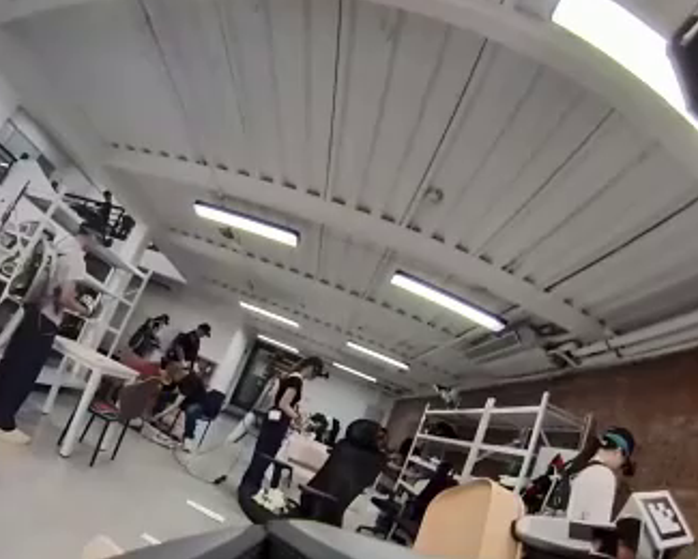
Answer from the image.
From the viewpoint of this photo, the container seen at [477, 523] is 26.2 centimeters away.
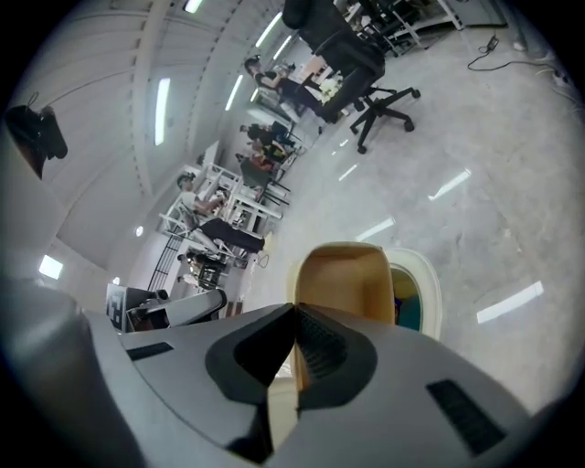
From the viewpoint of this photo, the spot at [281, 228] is 177.6 centimeters away.
